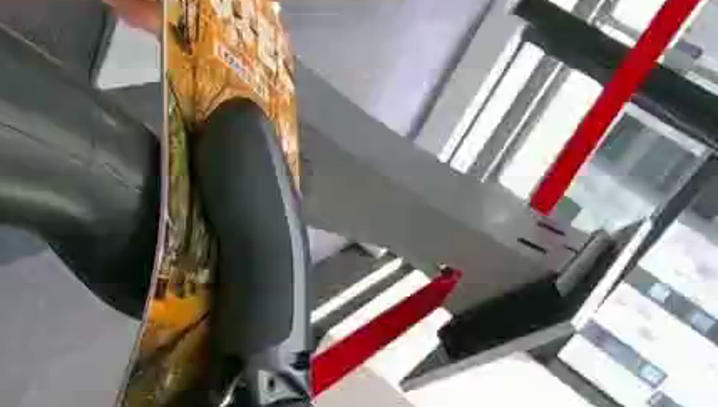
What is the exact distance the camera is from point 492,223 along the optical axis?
126.0 cm

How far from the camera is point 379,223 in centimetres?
135.0

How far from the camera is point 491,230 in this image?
1.25m

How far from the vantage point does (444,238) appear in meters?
1.29

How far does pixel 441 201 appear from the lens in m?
1.27

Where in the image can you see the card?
(210, 79)

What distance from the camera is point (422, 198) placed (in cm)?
127.5

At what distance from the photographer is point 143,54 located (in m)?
1.53

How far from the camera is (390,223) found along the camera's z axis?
1338mm
